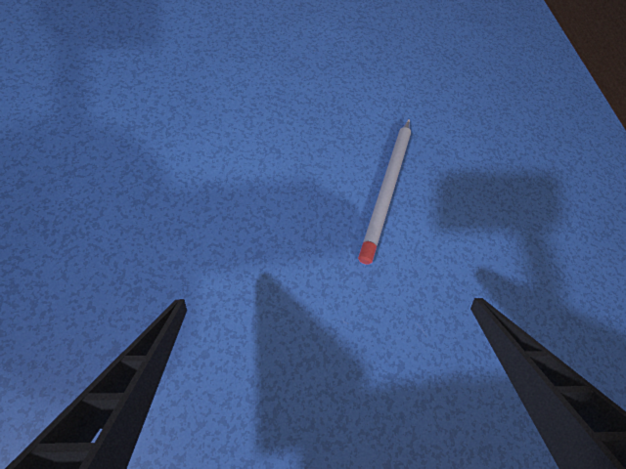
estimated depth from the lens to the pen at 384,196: 0.166 m
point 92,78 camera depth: 0.178 m
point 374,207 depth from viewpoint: 0.170 m
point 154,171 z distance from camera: 0.159 m
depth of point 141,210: 0.149 m
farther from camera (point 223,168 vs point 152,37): point 152,37
